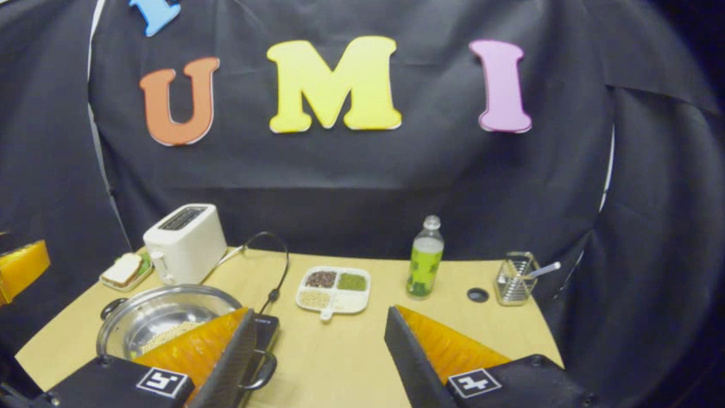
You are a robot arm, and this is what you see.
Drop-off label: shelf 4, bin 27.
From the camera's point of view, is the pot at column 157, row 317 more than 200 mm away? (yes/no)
yes
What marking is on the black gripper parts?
Black-and-white square markers
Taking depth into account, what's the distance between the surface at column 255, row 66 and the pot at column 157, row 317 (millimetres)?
760 mm
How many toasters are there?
There is one toaster.
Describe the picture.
Two gripper fingers with orange pads reach over a light wooden table holding a toaster, a metal pot, a divided dish, a bottle and a glass container, with colorful letters on a black cloth behind.
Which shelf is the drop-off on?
The drop-off is on shelf 4.
